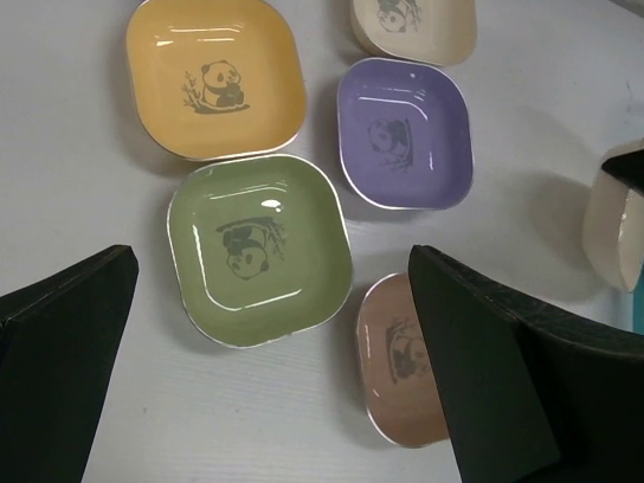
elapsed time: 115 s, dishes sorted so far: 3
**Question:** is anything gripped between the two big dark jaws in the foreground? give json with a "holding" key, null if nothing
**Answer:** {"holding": null}

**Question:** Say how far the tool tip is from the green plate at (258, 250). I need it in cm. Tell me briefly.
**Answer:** The Euclidean distance from the gripper fingertips to the green plate at (258, 250) is 24.4 cm.

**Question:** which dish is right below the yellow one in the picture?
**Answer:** the green one

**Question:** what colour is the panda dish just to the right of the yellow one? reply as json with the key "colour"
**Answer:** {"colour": "purple"}

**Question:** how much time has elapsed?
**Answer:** 115 s

